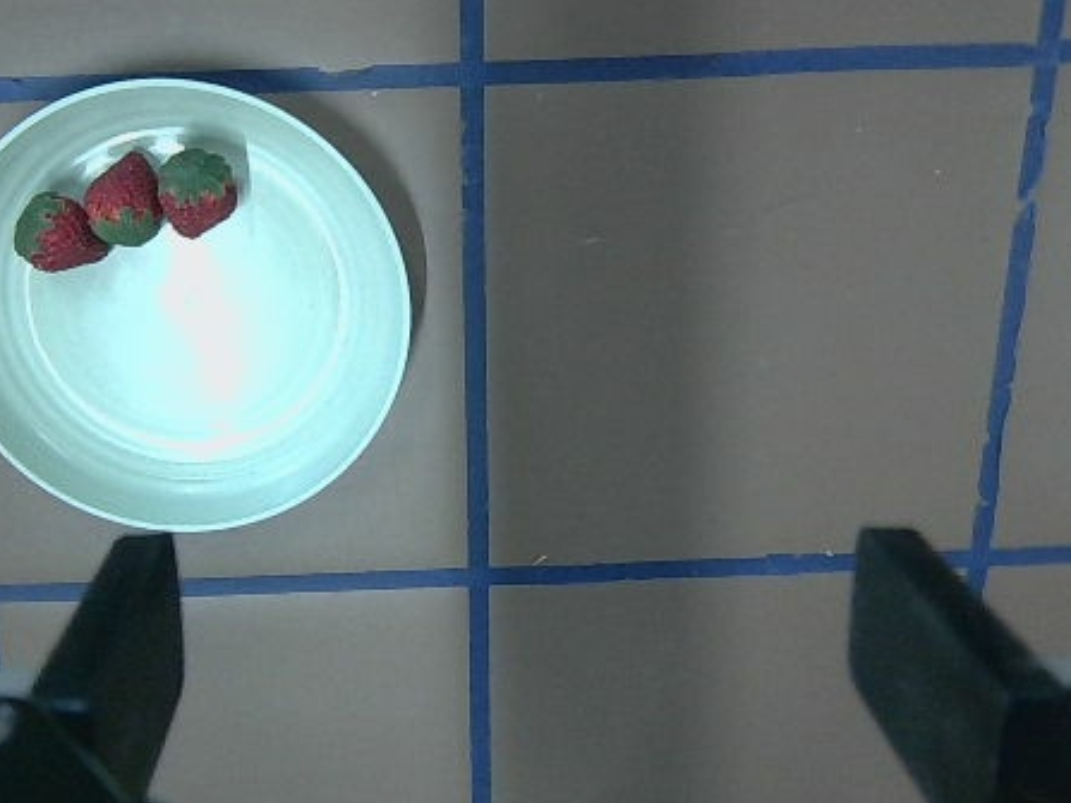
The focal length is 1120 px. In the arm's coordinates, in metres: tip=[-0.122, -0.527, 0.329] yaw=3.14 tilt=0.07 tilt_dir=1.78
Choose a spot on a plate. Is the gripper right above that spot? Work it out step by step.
Plate: pixel (202, 406)
Going straight down, the gripper lands at: (466, 163)
Offset right in the picture ≈ -0.118 m
Offset up in the picture ≈ -0.106 m
Picture right, in the arm's axes = (cos(yaw), sin(yaw)) = (cos(3.14), sin(3.14)) = (-1.000, 0.002)
Picture up, in the arm's axes = (-sin(yaw), cos(yaw)) = (-0.002, -1.000)
Move = offset right × picture right + offset up × picture up = -0.118 × (-1.000, 0.002) + (-0.106) × (-0.002, -1.000) = (0.118, 0.106) m
New position = tip + move = (-0.122, -0.527) + (0.118, 0.106) = (-0.004, -0.421) m
Distance to move = √(0.118² + 0.106²) = 0.159 m
Lined up (within 0.02 m)? 0.159 ≥ 0.02, so no
